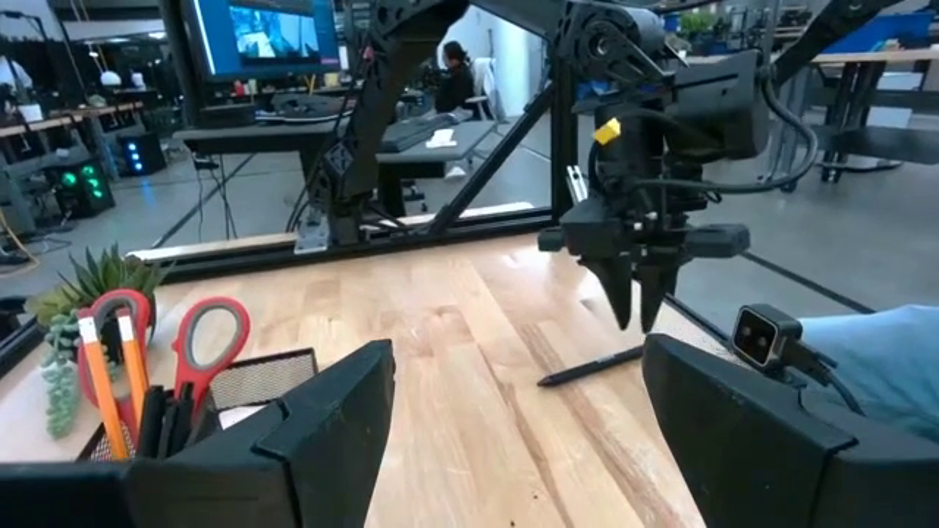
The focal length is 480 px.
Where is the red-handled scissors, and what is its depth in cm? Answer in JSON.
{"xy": [194, 373], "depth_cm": 27.7}
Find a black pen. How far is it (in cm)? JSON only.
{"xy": [602, 364], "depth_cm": 44.5}
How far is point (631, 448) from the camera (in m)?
0.35
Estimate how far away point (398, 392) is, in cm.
43.1
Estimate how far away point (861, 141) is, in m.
3.34
